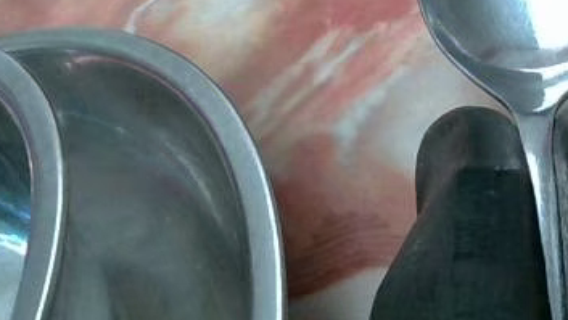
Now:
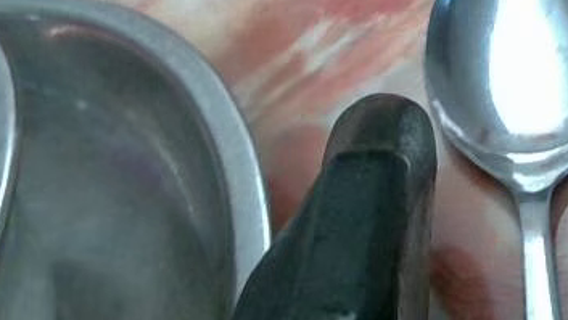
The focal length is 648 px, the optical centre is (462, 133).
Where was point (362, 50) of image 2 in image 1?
[367, 59]
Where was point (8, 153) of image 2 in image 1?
[58, 195]
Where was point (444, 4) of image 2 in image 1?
moved
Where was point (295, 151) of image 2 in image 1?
[309, 159]
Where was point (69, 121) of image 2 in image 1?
[111, 141]
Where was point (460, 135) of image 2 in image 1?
moved
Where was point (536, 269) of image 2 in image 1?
moved
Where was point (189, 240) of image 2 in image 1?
[219, 245]
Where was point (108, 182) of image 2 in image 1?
[148, 195]
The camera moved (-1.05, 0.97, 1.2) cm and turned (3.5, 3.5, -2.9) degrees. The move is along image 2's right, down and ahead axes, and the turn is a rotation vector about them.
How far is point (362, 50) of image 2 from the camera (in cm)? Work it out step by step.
Same point in image 1: (367, 59)
Lens distortion: small
With the camera's turn undone = (367, 59) rotated by (-3.5, -3.5, 2.9) degrees = (330, 93)
Shift in y = 93 - 50 = 43 px
Pixels from centre = 93 - 133 = -40 px
Depth = (focal length · move down - pixels from centre · move ahead) / shift = (648 · 0.97 - (-40) · 1.2) / 43 = (628.56 - (-48)) / 43 = 676.56 / 43 = 15.7 cm
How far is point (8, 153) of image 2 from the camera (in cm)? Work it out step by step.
Same point in image 1: (58, 195)
Lens distortion: small
With the camera's turn undone = (58, 195) rotated by (-3.5, -3.5, 2.9) degrees = (-6, 216)
Shift in y = 216 - 153 = 63 px
Pixels from centre = 216 - 133 = 83 px
Depth = (focal length · move down - pixels from centre · move ahead) / shift = (648 · 0.97 - 83 · 1.2) / 63 = (628.56 - 99.6) / 63 = 528.96 / 63 = 8.4 cm
